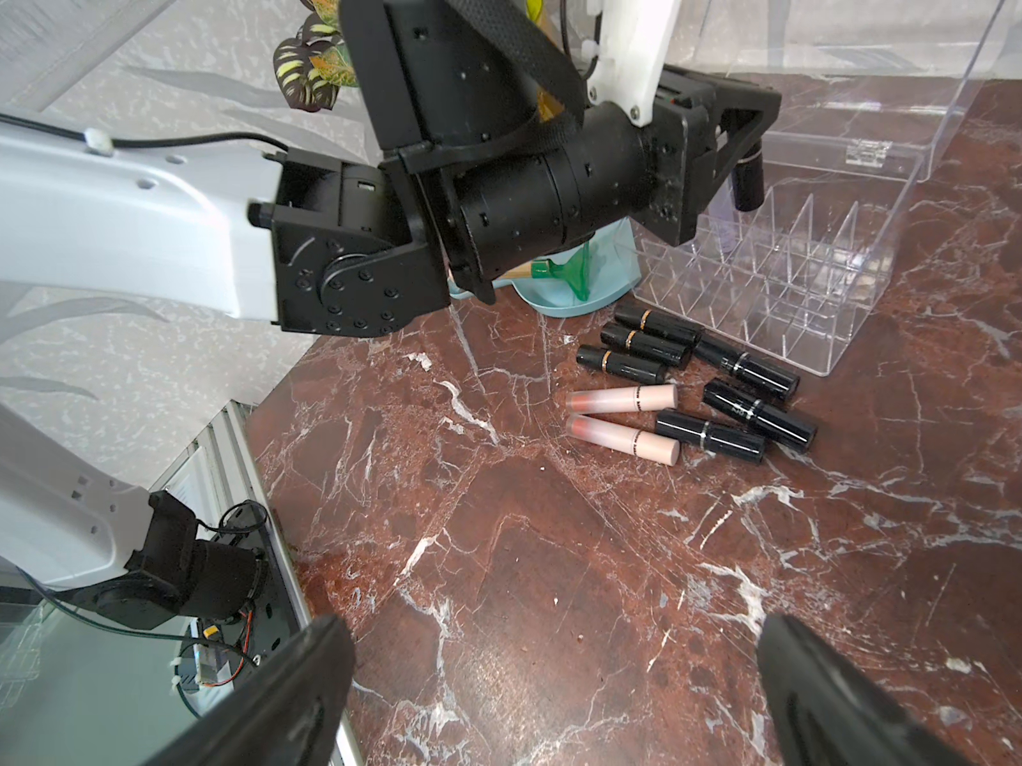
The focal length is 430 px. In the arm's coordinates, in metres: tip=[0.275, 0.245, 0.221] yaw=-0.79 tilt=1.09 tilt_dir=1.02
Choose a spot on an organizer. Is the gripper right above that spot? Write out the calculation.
Organizer: at (748, 296)
Where the gripper would land: (707, 666)
Gap right in the image ≈ 0.079 m
Gap up in the image ≈ 0.246 m
Image right, in the arm's axes = (cos(yaw), sin(yaw)) = (cos(-0.79), sin(-0.79)) = (0.704, -0.710)
Image up, in the arm's axes = (-sin(yaw), cos(yaw)) = (0.710, 0.704)
Move = gap right · image right + gap up · image up = 0.079 · (0.704, -0.710) + 0.246 · (0.710, 0.704) = (0.230, 0.117) m
New position = tip + move = (0.275, 0.245) + (0.230, 0.117) = (0.505, 0.362) m
Length of the move = √(0.230² + 0.117²) = 0.258 m
Lined up (within 0.02 m)? 0.258 ≥ 0.02, so no
